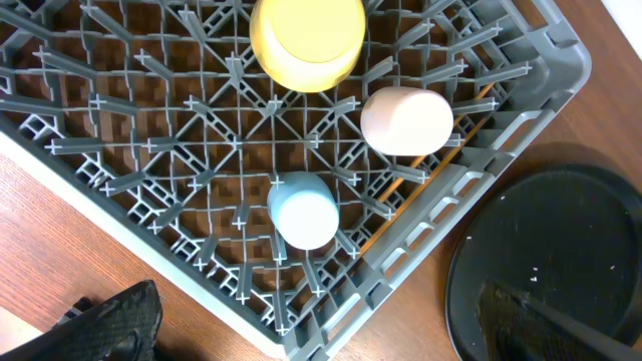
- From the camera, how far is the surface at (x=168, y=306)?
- 15 inches
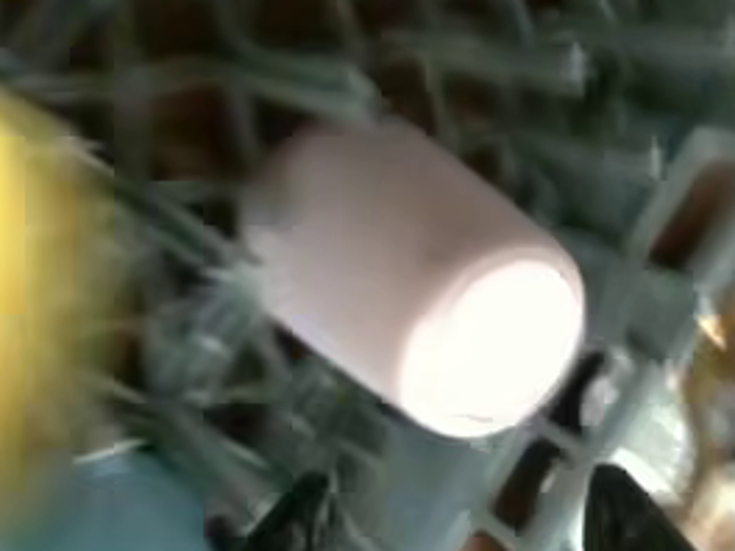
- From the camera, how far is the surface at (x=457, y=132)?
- 14 inches
